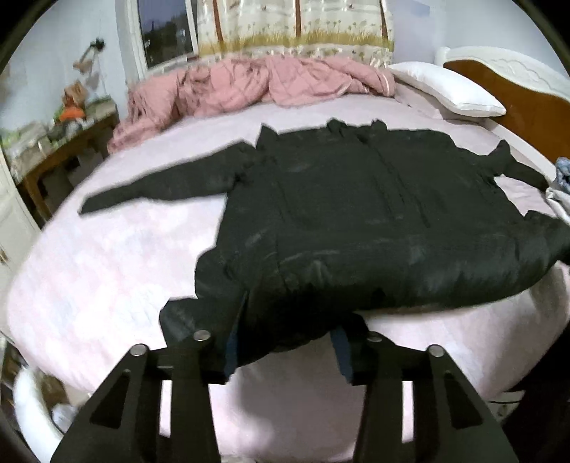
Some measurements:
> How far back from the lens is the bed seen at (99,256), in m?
0.277 metres
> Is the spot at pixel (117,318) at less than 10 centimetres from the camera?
no
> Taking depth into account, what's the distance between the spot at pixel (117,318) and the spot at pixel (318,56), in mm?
1467 millimetres
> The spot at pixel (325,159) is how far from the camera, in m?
0.400 metres
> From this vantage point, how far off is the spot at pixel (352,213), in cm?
27.4 centimetres
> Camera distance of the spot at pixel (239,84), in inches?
32.8 inches
